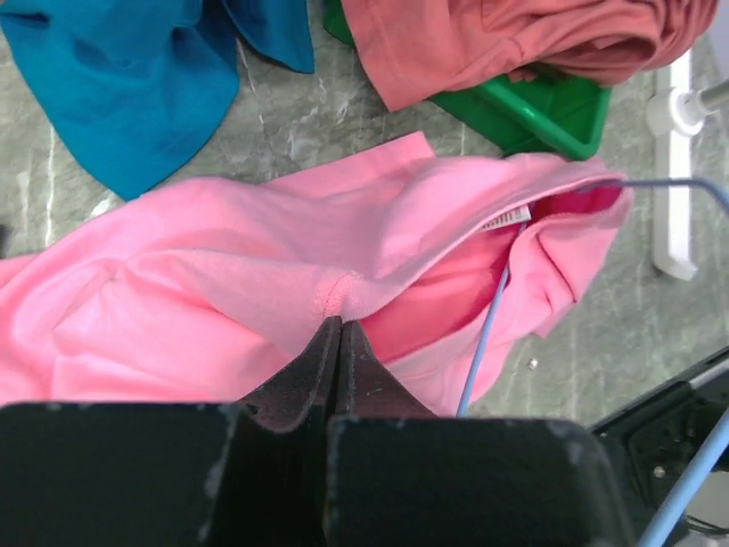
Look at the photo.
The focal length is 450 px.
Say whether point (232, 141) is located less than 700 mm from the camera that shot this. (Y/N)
Y

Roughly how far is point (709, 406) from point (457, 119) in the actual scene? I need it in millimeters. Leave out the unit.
362

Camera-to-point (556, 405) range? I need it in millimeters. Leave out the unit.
384

